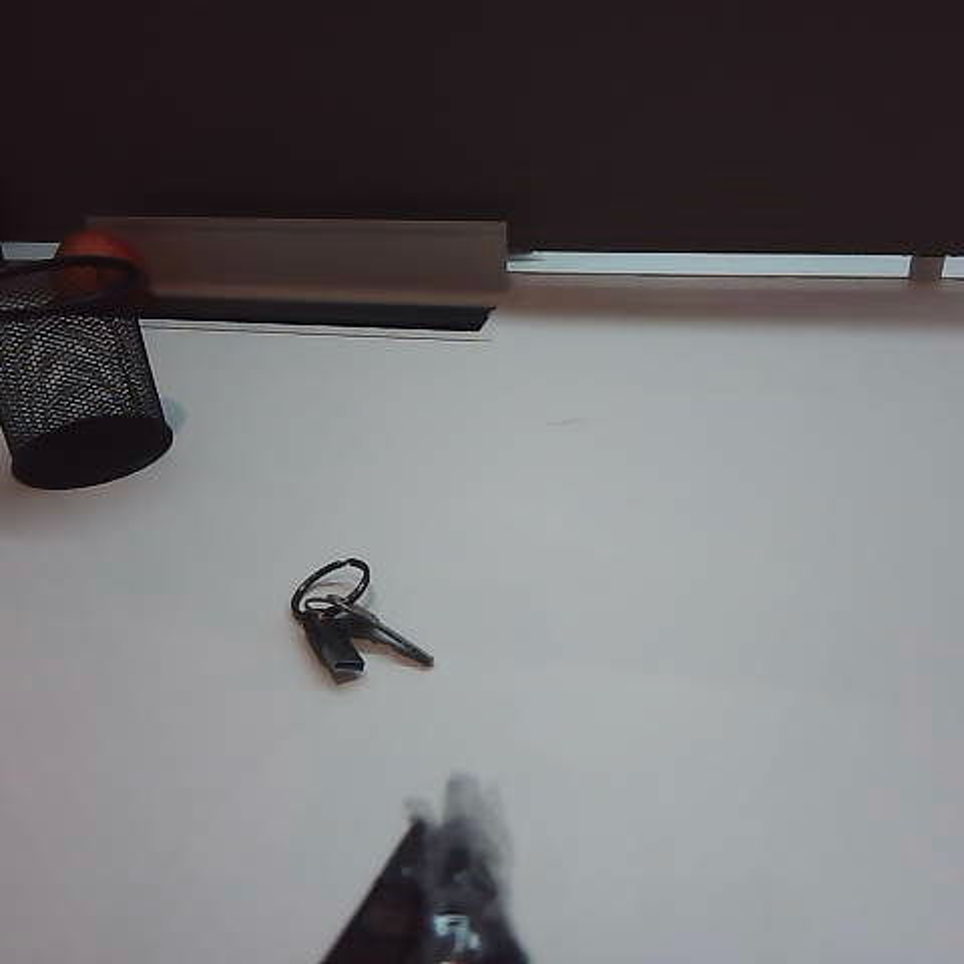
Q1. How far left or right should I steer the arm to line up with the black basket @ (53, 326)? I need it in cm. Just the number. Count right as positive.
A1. -22.8

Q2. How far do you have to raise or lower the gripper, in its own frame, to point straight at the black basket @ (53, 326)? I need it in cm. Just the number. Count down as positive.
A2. 8.8

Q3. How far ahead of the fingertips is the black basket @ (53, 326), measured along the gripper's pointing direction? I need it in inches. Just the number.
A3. 13.9

